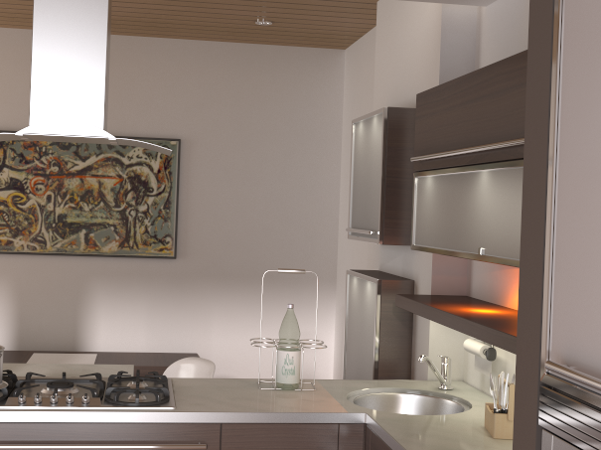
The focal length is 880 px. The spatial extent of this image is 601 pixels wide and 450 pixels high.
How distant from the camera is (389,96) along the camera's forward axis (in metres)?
4.35

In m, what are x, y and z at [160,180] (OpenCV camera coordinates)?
(-0.93, -0.30, 5.83)

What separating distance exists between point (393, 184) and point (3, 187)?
2958mm

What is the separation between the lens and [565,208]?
62.1 inches

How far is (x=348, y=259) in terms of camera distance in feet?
18.9

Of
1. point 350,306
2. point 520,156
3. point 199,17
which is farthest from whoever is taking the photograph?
point 199,17

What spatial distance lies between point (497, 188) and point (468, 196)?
23 centimetres

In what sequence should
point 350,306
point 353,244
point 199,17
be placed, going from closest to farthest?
point 350,306
point 199,17
point 353,244

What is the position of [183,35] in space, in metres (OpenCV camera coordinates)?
(-0.77, -1.24, 5.71)

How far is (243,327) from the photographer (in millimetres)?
5968

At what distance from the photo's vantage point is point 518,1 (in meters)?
3.25

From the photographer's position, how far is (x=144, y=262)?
5841 mm

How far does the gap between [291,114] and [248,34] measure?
2.16ft

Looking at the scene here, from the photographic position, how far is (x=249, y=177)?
19.5 ft

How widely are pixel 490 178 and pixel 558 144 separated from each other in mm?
1052

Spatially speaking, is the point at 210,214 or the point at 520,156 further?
the point at 210,214

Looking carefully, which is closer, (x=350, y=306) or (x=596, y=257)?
(x=596, y=257)

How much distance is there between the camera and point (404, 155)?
385 cm

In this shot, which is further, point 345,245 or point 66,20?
point 345,245

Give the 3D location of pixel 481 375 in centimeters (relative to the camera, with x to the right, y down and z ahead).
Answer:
(71, 59, 348)

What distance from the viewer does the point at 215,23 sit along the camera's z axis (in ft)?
17.4

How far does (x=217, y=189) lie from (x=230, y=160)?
22 centimetres

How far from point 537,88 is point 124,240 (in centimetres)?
444
